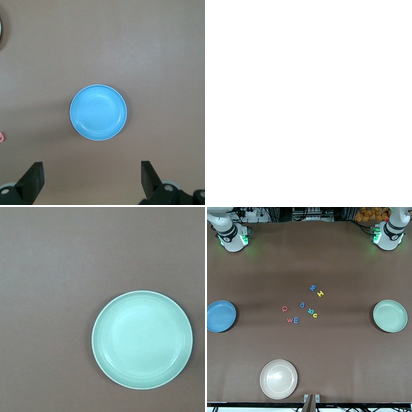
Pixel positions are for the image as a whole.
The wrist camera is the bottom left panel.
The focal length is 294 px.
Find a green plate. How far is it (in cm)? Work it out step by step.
Position in the image: (141, 340)
Opposite edges: (92, 340), (193, 340)
Apparent span = 193 − 92 = 101 px
Physical span ≈ 20.1 cm
Distance from the camera = focal length × physical span ÷ apparent span = 294 × 20.1 ÷ 101 = 58.5 cm
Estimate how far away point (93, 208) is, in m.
0.572
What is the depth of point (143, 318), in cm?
59.6
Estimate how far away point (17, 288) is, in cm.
59.6
